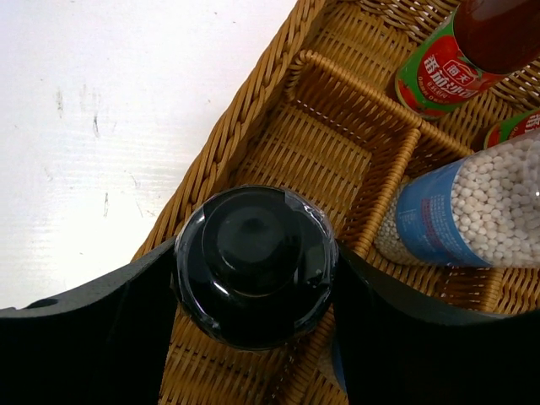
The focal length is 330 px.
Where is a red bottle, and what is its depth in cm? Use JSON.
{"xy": [488, 40], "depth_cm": 17.1}
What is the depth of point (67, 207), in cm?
20.7
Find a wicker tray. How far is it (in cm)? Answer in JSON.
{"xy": [312, 126], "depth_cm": 24.3}
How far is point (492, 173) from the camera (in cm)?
13.9
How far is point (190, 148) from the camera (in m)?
0.227
